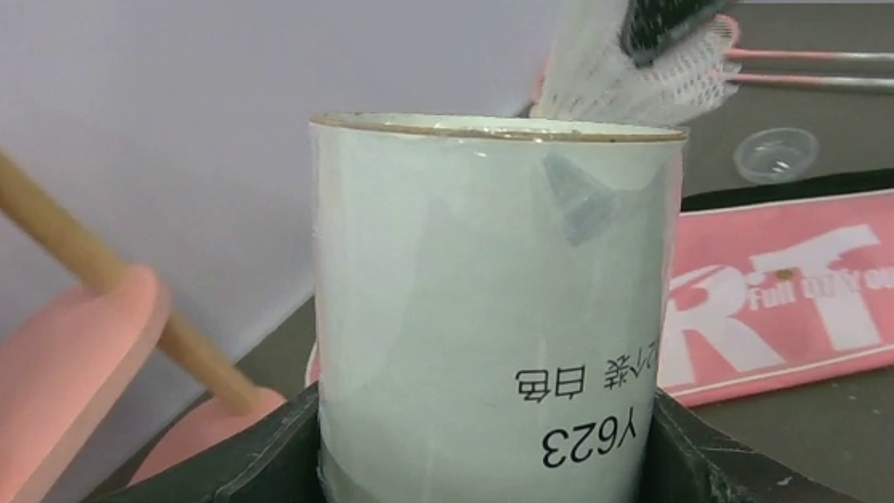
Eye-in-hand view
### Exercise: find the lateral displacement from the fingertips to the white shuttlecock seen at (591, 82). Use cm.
3.7 cm right, roughly.

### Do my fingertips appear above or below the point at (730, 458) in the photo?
In the photo, the fingertips are above the point at (730, 458).

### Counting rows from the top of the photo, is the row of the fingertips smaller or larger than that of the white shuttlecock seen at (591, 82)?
The row number is larger for the fingertips.

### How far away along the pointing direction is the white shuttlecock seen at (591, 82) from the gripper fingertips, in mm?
About 114 mm.

